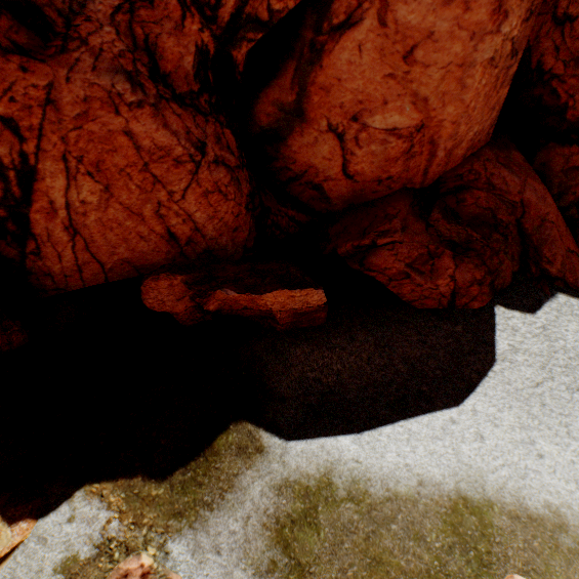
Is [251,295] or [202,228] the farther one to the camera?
[202,228]

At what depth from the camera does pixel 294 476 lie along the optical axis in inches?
334

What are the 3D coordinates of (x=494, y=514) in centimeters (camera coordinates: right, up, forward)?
(487, -536, 790)

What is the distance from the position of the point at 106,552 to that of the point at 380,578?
19.8 ft

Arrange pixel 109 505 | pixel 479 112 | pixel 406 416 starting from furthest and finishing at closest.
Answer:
pixel 479 112 > pixel 406 416 > pixel 109 505

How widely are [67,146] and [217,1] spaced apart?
24.1 ft

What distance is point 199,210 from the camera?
12.7 metres

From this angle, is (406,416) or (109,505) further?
(406,416)

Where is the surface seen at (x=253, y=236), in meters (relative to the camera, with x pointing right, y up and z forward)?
(-1.57, 2.33, 14.21)

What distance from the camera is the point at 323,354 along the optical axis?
11.0m

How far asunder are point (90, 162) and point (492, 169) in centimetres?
1679

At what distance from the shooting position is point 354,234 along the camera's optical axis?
14.3 meters

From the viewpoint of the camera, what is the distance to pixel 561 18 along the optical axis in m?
16.3

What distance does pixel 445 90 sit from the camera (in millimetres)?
13862

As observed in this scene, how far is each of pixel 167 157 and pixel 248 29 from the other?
5.66 metres

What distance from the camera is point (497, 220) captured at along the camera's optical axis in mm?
14026

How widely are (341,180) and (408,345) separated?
8.44 metres

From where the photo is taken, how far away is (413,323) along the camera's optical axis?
487 inches

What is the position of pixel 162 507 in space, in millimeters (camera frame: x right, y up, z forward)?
(-3031, -5186, 7768)

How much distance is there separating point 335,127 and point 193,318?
412 inches

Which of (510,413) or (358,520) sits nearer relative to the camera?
(358,520)

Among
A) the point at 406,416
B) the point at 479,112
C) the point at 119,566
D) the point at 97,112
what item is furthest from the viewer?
the point at 479,112

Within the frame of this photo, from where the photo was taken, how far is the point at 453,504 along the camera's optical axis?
8.07 meters
